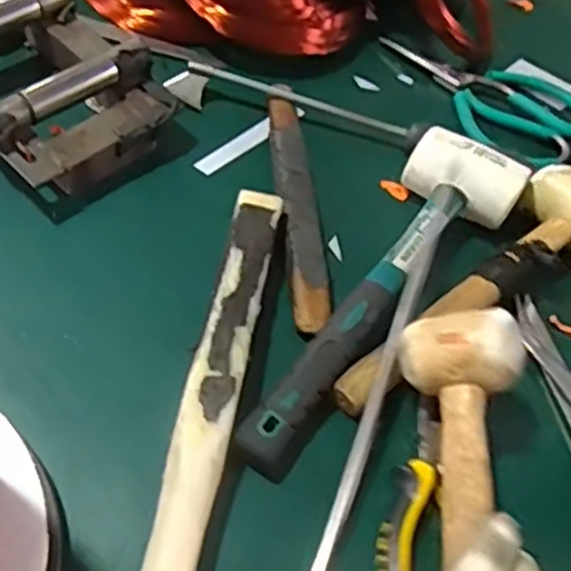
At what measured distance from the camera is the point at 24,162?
0.458 m

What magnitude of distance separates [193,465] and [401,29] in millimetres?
503

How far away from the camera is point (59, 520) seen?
34.0 centimetres

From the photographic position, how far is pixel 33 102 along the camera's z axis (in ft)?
1.524

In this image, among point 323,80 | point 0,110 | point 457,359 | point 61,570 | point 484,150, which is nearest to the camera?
point 61,570

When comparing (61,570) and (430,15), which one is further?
(430,15)

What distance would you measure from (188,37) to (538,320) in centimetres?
37.0

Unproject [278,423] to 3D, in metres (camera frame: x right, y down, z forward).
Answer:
(-0.005, 0.076, 0.380)

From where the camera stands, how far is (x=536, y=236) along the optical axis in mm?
508

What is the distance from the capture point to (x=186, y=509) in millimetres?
338

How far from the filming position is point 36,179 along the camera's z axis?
0.455m

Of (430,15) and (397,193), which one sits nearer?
(397,193)

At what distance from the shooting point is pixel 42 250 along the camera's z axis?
460mm

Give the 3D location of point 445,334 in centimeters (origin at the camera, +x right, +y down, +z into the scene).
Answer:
(8.2, 2.7, 38.8)

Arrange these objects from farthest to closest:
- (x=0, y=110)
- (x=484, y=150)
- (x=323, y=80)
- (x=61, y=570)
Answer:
(x=323, y=80)
(x=484, y=150)
(x=0, y=110)
(x=61, y=570)

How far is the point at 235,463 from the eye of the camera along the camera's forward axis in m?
0.378

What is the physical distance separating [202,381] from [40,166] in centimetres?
19.7

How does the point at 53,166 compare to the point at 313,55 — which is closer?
the point at 53,166

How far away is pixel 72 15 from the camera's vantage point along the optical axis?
21.61 inches

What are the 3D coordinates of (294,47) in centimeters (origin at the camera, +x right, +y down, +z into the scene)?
(0.3, -20.1, 61.4)

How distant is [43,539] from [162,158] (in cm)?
29.7

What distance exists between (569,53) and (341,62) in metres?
0.234

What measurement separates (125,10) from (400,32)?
0.258 m
